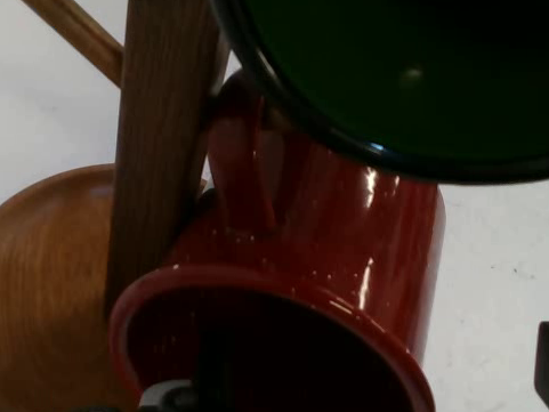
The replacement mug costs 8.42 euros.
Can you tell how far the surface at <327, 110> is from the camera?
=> around 13.1 cm
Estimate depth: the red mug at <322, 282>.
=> around 18.3 cm
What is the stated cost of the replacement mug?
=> The stated cost of the replacement mug is 8.42 euros.
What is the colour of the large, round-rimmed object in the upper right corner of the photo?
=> The object in the upper right corner is green.
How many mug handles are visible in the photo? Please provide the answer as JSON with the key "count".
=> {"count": 1}
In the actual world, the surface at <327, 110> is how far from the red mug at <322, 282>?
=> around 6.4 cm
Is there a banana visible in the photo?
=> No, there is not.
